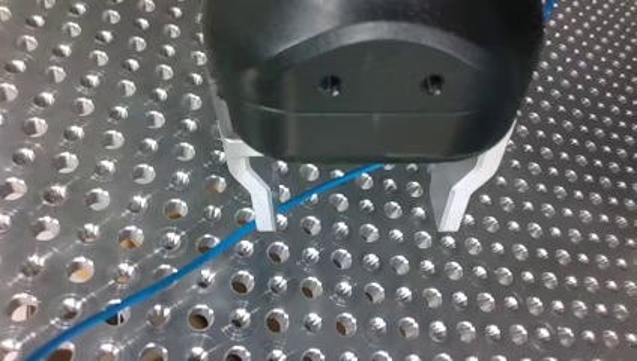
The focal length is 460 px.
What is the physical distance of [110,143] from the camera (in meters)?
0.19

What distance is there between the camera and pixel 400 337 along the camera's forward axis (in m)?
0.19

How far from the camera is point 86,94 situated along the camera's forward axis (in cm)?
19.4

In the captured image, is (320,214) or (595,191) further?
(595,191)

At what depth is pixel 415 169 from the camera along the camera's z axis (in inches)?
9.43

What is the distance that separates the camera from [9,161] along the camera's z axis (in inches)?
6.66

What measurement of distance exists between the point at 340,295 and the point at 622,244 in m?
0.18

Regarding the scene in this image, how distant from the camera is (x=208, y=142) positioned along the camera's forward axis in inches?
8.01

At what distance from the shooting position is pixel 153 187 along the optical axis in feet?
0.60

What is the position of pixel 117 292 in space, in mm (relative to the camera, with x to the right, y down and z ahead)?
(-72, 34, 161)

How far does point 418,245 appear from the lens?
21.5 centimetres

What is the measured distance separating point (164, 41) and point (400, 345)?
0.584ft

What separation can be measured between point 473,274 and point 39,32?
0.742ft

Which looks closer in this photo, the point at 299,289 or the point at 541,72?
the point at 299,289

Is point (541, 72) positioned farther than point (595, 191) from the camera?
Yes

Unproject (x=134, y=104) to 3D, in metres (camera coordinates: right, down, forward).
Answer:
(-0.083, -0.039, 0.200)

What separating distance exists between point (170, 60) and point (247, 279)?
0.370ft

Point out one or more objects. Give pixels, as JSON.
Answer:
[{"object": "blue cable", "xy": [193, 266]}]
